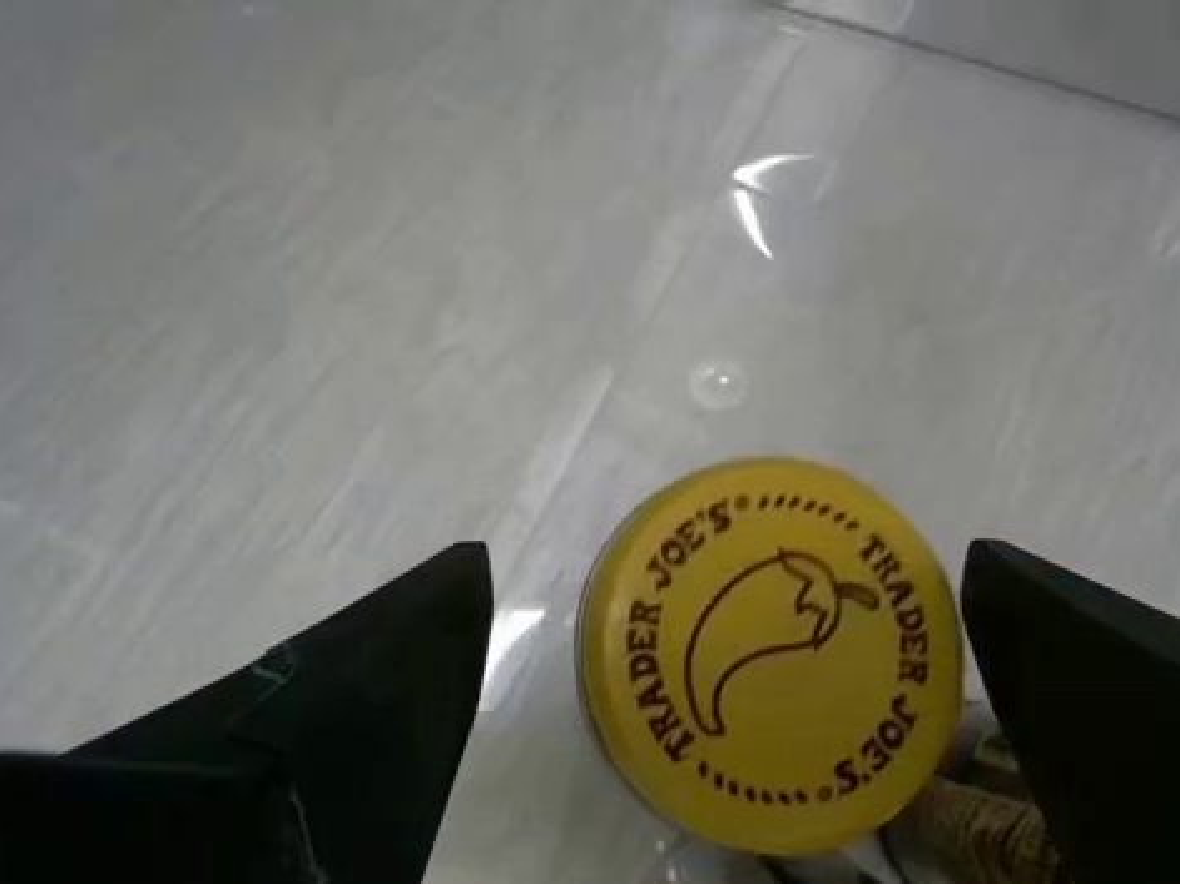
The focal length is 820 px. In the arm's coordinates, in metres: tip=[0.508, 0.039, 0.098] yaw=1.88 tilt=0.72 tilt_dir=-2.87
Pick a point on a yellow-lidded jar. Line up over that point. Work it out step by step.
Yellow-lidded jar: pixel (777, 657)
Where the gripper would land: (752, 587)
Error right in the image ≈ 0.002 m
Error up in the image ≈ -0.010 m
Image right, in the arm's axes = (cos(yaw), sin(yaw)) = (cos(1.88), sin(1.88)) = (-0.304, 0.953)
Image up, in the arm's axes = (-sin(yaw), cos(yaw)) = (-0.953, -0.304)
Move = error right · image right + error up · image up = 0.002 · (-0.304, 0.953) + (-0.010) · (-0.953, -0.304) = (0.009, 0.005) m
Target = tip + move = (0.508, 0.039) + (0.009, 0.005) = (0.517, 0.044) m
Distance to move = √(0.009² + 0.005²) = 0.010 m
Already lined up (within 0.02 m)? 0.010 < 0.02, so yes
